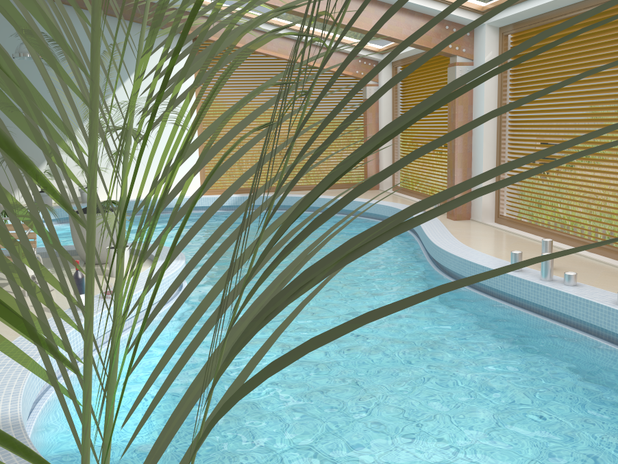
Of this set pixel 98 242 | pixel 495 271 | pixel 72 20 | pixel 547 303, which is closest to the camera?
pixel 495 271

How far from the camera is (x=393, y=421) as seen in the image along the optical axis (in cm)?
389

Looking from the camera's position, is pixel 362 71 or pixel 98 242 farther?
pixel 362 71

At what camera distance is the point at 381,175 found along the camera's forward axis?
0.86 feet

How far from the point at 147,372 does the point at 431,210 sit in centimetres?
486

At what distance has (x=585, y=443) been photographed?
357cm

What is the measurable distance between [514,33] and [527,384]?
259 inches

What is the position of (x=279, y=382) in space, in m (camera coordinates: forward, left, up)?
(4.52, 0.22, -1.12)

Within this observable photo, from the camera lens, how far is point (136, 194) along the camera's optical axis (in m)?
14.1

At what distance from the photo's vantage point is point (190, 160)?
1420 cm

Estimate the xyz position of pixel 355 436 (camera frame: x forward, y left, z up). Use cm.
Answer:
(372, -28, -125)

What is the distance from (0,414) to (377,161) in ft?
39.8

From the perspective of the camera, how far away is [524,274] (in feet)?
20.1

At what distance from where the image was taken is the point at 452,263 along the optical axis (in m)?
7.19

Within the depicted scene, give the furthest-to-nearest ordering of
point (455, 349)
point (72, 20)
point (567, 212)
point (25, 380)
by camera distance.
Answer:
point (567, 212) → point (72, 20) → point (455, 349) → point (25, 380)

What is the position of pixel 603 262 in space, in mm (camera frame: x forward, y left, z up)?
(6823, -3307, -346)

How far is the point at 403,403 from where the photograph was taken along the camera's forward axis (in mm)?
4141

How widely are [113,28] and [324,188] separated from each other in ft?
47.6

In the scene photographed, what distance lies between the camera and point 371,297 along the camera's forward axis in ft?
21.9

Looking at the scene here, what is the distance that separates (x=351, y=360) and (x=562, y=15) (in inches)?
216

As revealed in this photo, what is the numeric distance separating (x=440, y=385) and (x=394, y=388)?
0.33 m

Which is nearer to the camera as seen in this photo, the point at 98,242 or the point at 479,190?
the point at 479,190

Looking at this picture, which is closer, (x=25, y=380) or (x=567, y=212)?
(x=25, y=380)
